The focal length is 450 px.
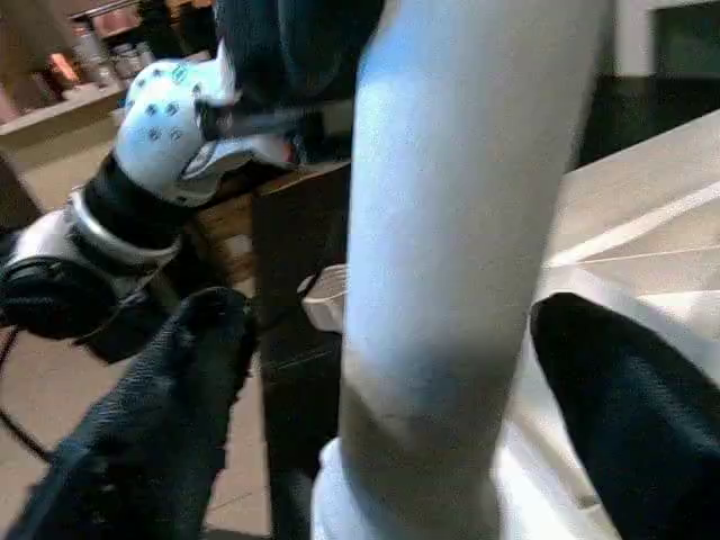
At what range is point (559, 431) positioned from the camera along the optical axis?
0.721ft

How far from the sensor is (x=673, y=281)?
0.307 meters

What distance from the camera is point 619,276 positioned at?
32.2 centimetres

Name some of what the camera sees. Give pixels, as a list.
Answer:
- tube (450,282)

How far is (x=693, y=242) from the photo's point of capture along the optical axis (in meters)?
0.344

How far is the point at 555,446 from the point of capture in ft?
0.704

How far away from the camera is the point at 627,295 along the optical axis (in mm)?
311

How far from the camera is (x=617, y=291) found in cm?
31.4

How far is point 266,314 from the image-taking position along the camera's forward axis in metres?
0.430

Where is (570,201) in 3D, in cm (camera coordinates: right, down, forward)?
(20.5, -6.9, 42.7)
